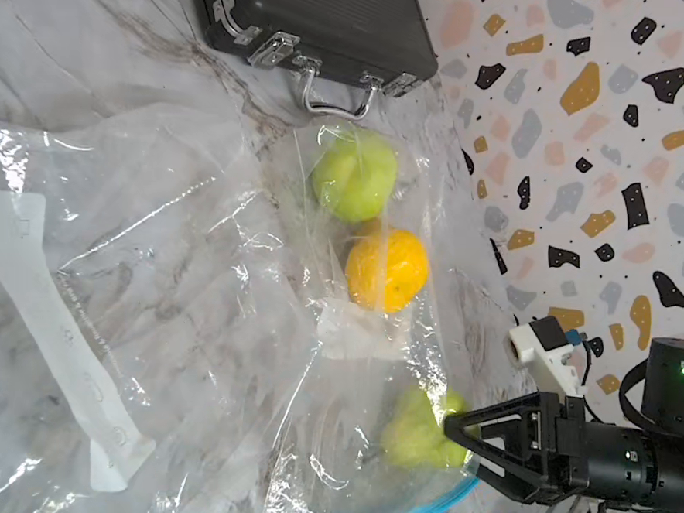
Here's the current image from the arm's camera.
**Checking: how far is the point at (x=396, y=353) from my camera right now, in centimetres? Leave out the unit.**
50.1

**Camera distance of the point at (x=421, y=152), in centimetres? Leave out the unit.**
66.3

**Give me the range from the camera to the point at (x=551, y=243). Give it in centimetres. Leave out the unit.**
76.2

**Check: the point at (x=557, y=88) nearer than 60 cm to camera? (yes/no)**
no

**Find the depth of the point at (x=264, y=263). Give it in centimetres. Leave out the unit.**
39.8

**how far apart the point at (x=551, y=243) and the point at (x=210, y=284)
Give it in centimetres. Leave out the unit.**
55.9

